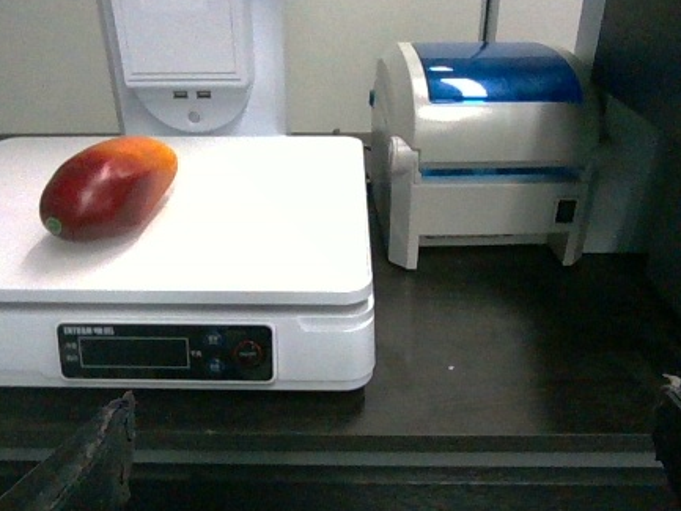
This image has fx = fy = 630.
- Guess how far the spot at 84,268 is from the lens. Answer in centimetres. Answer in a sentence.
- From the lens, the spot at 84,268 is about 39.0 cm away.
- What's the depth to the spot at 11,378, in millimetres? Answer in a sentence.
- Relative to the camera, the spot at 11,378 sits at a depth of 391 mm.
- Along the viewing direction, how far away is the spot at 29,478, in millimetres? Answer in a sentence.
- In camera coordinates, the spot at 29,478 has a depth of 80 mm.
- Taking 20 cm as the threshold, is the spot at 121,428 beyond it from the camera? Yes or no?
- No
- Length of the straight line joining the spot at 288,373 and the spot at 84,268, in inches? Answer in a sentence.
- distance from the spot at 288,373 to the spot at 84,268 is roughly 5.6 in
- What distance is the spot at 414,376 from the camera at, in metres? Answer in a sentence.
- The spot at 414,376 is at a depth of 0.438 m.
